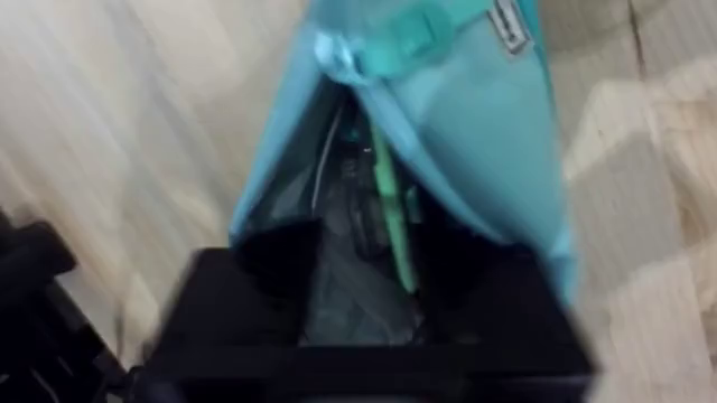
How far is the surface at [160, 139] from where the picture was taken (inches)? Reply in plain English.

The surface at [160, 139] has a depth from the camera of 10.4 inches.

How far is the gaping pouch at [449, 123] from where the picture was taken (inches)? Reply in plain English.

The gaping pouch at [449, 123] has a depth from the camera of 6.6 inches.

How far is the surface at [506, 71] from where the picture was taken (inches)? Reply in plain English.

The surface at [506, 71] has a depth from the camera of 7.0 inches.

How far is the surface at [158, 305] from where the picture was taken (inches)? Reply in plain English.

The surface at [158, 305] has a depth from the camera of 13.2 inches.

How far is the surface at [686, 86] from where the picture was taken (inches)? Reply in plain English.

The surface at [686, 86] has a depth from the camera of 7.0 inches.

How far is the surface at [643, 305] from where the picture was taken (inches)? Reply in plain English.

The surface at [643, 305] has a depth from the camera of 8.9 inches.

